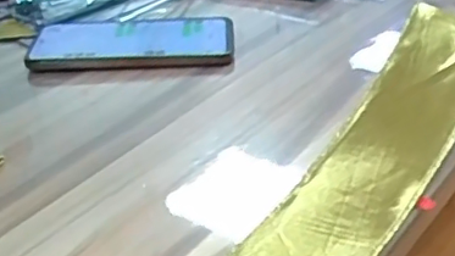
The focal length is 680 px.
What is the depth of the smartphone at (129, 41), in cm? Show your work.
Edges: (29, 47), (233, 41)
True size across the line of sight ≈ 16.9 cm
Size in the image = √((233 − 29)² + (47 − 41)²) = 204 px
Depth = focal length × true size / size in the image = 680 × 16.9 / 204 = 56.3 cm
